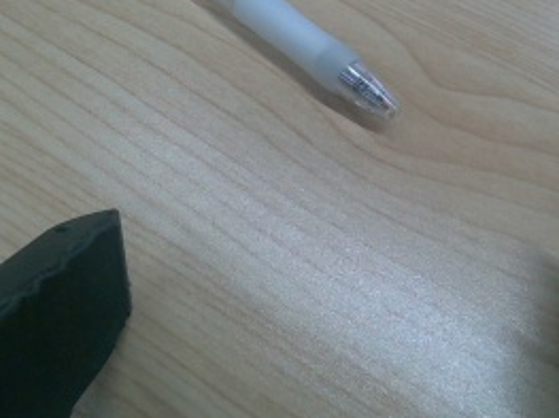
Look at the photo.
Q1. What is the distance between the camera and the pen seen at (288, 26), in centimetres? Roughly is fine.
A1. 12

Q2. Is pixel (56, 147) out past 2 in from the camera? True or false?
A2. true

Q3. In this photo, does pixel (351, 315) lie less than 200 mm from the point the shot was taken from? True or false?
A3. true

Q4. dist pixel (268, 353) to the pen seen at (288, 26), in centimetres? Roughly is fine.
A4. 8

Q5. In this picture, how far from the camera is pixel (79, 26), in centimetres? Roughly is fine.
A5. 14

